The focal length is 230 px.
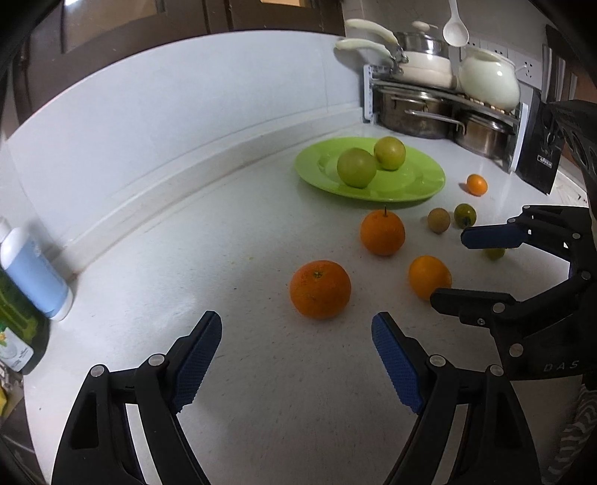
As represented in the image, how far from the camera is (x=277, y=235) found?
23.2 centimetres

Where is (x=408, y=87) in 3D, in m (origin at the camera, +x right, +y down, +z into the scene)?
(0.250, -0.370, 0.365)

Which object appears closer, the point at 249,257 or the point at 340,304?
the point at 340,304

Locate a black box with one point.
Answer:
(537, 152)

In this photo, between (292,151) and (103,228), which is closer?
(103,228)

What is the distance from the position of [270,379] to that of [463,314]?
0.403 ft

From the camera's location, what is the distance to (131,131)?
22.0cm

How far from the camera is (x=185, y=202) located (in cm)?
31.1

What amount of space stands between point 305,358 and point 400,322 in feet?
0.24

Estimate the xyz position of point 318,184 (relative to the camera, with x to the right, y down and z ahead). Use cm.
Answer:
(2.6, -7.9, 25.5)

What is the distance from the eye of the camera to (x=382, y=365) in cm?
12.9

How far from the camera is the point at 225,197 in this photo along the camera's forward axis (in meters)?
0.30

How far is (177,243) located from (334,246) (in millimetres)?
178

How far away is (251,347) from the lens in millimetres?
149

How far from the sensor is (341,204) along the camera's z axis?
0.26 meters

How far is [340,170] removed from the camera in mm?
254

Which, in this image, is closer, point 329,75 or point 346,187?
point 346,187

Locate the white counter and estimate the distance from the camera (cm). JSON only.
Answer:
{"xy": [261, 373], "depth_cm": 13.5}

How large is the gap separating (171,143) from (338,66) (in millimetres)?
405
